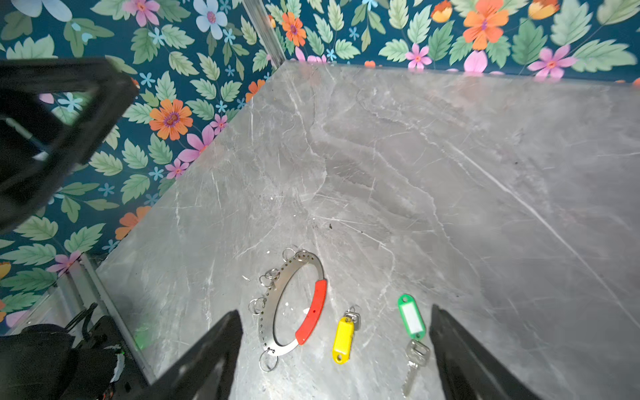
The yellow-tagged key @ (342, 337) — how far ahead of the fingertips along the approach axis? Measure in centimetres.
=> Around 11.4 centimetres.
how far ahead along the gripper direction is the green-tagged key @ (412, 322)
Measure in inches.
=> Around 4.6 inches.
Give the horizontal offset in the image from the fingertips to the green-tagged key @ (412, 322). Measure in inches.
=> Right: 3.8 inches.
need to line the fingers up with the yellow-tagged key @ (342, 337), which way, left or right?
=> Right.
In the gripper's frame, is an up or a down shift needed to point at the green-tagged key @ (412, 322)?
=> Down.
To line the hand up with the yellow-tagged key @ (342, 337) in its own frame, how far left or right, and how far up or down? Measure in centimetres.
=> Right: 1.1 centimetres / down: 19.2 centimetres.
